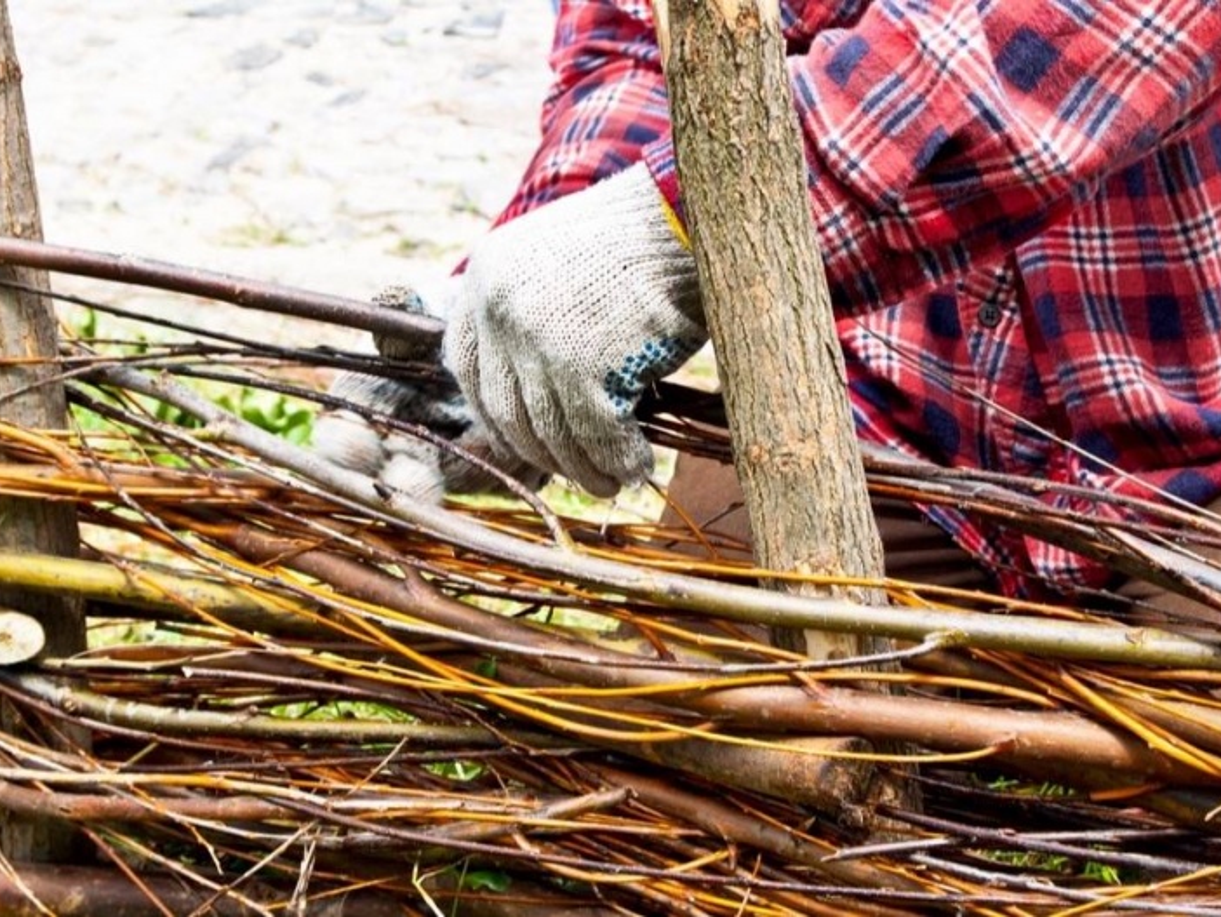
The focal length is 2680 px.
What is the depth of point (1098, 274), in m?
1.257
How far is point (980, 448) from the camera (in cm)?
132.0
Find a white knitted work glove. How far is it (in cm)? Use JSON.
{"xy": [576, 329], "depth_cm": 113.0}
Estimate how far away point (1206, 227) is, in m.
1.243
